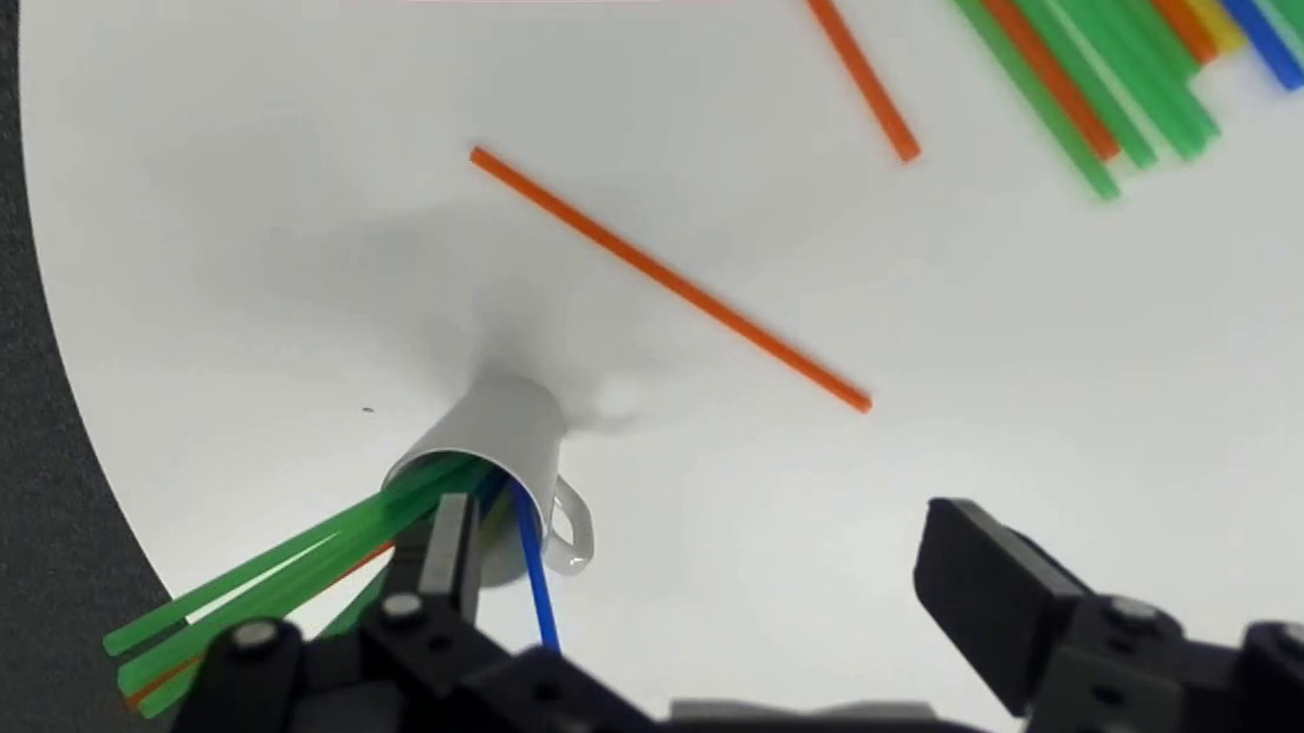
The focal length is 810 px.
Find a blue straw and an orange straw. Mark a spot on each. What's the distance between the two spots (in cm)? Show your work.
Blue straw: pixel (518, 492), depth ≈ 41.3 cm
Orange straw: pixel (481, 157), depth ≈ 42.1 cm
Offset in the image plane ≈ 17.5 cm
Depth offset = 42.1 - 41.3 = 0.8 cm
Straight-line distance = √(offset in the image plane² + depth offset²) = √(17.5² + 0.8²) = 17.5 cm
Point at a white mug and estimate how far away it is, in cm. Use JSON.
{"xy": [503, 427], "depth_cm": 41.1}
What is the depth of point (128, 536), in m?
1.743
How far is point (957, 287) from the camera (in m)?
0.402
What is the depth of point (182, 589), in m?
0.638
